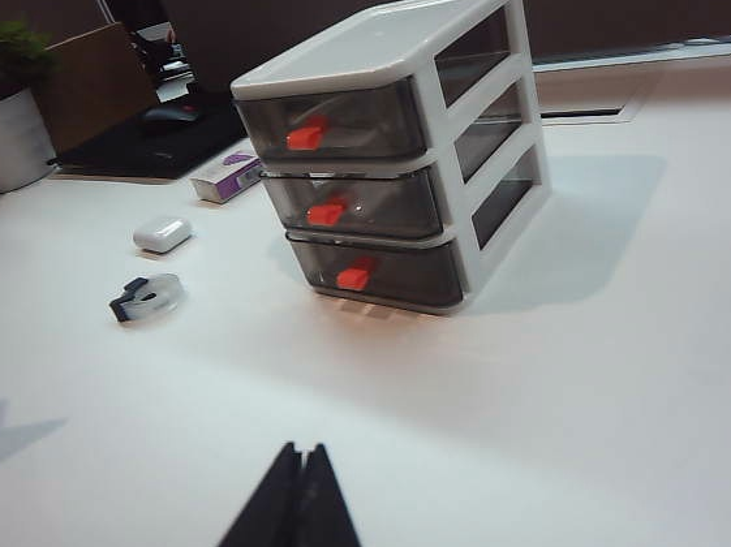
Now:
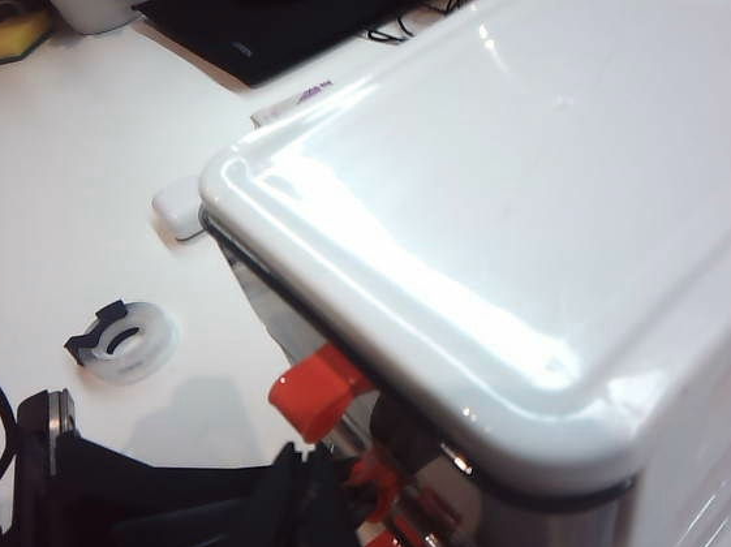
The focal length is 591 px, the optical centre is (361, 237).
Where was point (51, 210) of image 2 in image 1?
[41, 276]
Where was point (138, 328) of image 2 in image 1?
[156, 294]
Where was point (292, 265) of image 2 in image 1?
[300, 75]
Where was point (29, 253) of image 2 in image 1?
[37, 298]
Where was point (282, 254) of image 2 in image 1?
[294, 76]
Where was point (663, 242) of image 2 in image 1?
[423, 31]
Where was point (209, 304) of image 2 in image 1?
[202, 269]
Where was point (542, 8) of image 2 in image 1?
[366, 17]
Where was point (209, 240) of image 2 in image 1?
[185, 246]
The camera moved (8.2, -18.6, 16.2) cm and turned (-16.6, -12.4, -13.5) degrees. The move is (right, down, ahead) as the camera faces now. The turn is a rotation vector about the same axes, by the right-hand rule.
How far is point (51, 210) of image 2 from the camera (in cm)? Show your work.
Same point in image 1: (41, 276)
Lens distortion: small
Corrected for the turn = (41, 276) rotated by (16.6, 12.4, 13.5) degrees = (201, 49)
Disparity in y = 49 - 210 = -161 px
Pixels from centre = 49 - 237 = -188 px
Depth = (focal length * move down - pixels from centre * move ahead) / disparity = (591 * (-18.6) - (-188) * 16.2) / (-161) = (-10992.6 - (-3045.6)) / (-161) = -7947 / (-161) = 49.4 cm
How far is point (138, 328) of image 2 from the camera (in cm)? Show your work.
Same point in image 1: (156, 294)
Lens distortion: small
Corrected for the turn = (156, 294) rotated by (16.6, 12.4, 13.5) degrees = (300, 90)
Disparity in y = 90 - 328 = -238 px
Pixels from centre = 90 - 237 = -147 px
Depth = (focal length * move down - pixels from centre * move ahead) / disparity = (591 * (-18.6) - (-147) * 16.2) / (-238) = (-10992.6 - (-2381.4)) / (-238) = -8611.2 / (-238) = 36.2 cm
